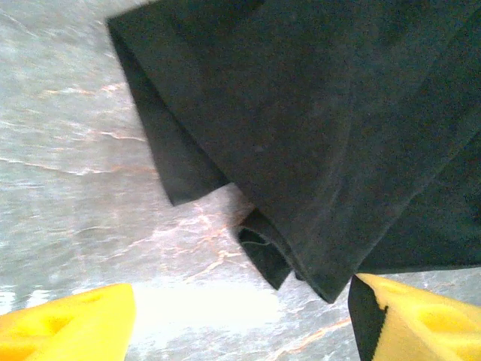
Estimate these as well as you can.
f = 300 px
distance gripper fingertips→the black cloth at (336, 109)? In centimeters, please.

14.2 centimeters

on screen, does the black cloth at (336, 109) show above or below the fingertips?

above

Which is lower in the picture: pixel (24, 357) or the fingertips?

pixel (24, 357)

